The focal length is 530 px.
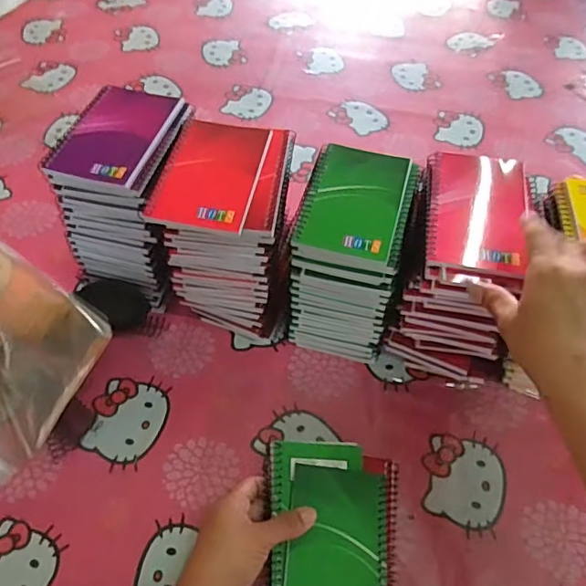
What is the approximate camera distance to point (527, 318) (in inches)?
13.26

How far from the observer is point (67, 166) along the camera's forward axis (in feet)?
1.505

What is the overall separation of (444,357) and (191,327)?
26.5cm

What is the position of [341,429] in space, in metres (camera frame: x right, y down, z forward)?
(0.047, 0.132, 0.507)

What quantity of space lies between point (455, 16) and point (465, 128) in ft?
1.088

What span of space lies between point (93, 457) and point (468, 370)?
0.369 meters

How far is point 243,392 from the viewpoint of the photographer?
52.6 centimetres

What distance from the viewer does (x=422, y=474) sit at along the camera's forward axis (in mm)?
481

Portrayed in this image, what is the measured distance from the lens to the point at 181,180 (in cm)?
45.2

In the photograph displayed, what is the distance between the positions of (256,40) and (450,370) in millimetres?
672

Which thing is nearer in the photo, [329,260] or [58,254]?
[329,260]

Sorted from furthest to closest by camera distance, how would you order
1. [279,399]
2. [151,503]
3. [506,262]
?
[279,399], [151,503], [506,262]

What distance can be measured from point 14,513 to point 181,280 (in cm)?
24.8

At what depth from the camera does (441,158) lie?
48.1cm

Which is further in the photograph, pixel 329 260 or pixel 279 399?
pixel 279 399

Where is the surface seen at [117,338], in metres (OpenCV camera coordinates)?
(-0.184, 0.047, 0.551)

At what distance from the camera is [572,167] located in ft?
2.388

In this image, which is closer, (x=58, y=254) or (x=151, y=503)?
(x=151, y=503)

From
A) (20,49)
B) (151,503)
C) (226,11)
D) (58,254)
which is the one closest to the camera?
(151,503)

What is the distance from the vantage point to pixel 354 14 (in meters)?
0.971

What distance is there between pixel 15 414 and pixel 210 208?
27.2cm

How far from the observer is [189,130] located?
0.487 meters

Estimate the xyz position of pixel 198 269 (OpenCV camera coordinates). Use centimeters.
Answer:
(-8.8, -2.2, 49.1)
